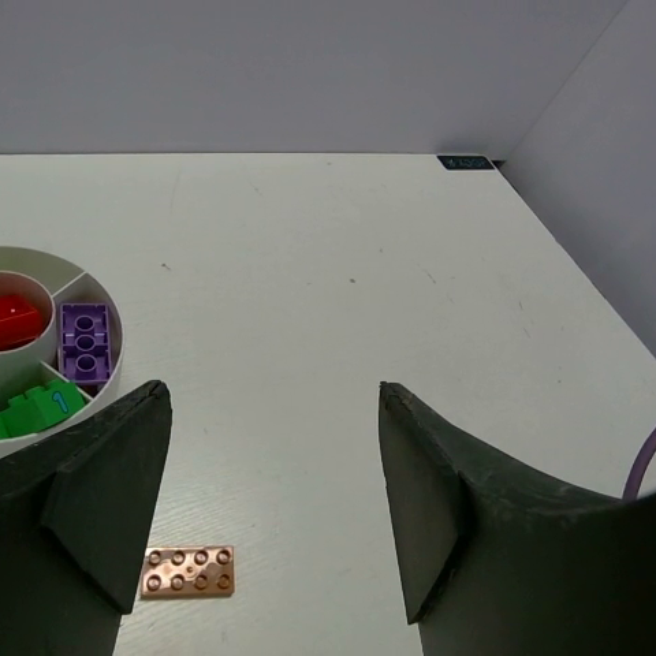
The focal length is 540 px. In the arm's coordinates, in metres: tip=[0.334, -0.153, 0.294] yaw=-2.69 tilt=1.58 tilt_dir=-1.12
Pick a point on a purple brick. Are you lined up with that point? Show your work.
Purple brick: pixel (85, 349)
Going straight down, the gripper lands at: (146, 612)
Offset right in the image ≈ -0.077 m
Offset up in the image ≈ 0.145 m
Image right, in the arm's axes = (cos(yaw), sin(yaw)) = (cos(-2.69), sin(-2.69)) = (-0.900, -0.436)
Image up, in the arm's axes = (-sin(yaw), cos(yaw)) = (0.436, -0.900)
Move = offset right × image right + offset up × image up = -0.077 × (-0.900, -0.436) + 0.145 × (0.436, -0.900) = (0.133, -0.097) m
Target = tip + move = (0.334, -0.153) + (0.133, -0.097) = (0.467, -0.250) m
Length of the move = √(0.133² + (-0.097)²) = 0.165 m
Lined up (within 0.02 m)? 0.165 ≥ 0.02, so no
